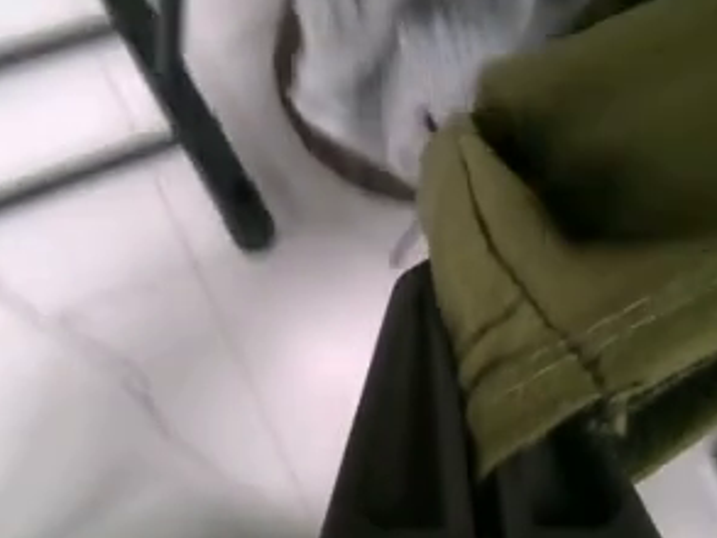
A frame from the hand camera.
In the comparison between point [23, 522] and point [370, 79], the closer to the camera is point [370, 79].
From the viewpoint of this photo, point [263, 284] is 78.7 cm away.
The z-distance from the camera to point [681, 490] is 81.5 cm.
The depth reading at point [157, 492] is 69.4 cm.
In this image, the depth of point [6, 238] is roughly 74.7 cm.
